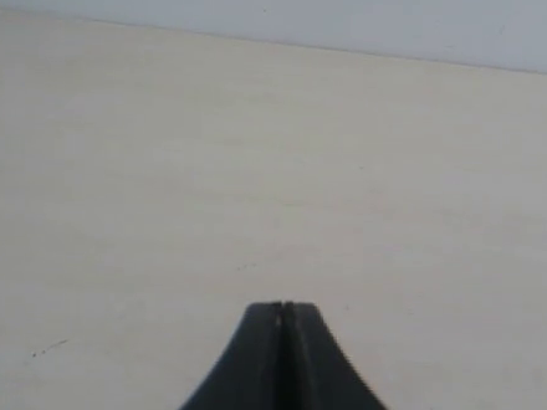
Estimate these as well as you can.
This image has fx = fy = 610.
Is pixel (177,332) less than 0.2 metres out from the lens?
Nope
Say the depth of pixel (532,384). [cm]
33.5 centimetres
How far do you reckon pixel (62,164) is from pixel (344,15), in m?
0.329 metres
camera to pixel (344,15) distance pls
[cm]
62.4 centimetres
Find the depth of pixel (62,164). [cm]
45.4 centimetres
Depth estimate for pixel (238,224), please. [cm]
41.7 centimetres
